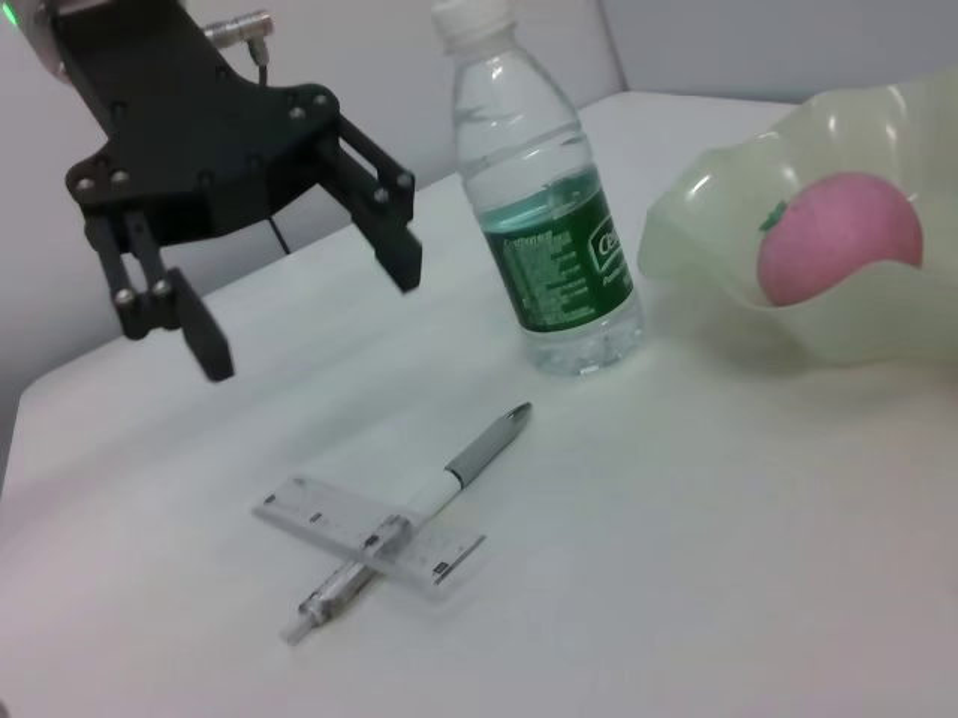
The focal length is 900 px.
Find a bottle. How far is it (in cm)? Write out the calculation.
Location: (527, 168)
Edges: (471, 200), (592, 161)
Size in pixels = √((592 − 471)² + (200 − 161)²) = 127 px
Real size ≈ 5.6 cm
Depth = focal length × real size ÷ size in pixels = 900 × 5.6 ÷ 127 = 39.7 cm
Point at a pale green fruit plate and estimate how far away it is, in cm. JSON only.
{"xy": [892, 310], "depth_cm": 32.1}
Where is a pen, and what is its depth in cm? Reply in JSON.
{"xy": [327, 602], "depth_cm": 34.7}
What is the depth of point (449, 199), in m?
0.772
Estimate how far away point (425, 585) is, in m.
0.322
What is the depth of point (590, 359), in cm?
43.3
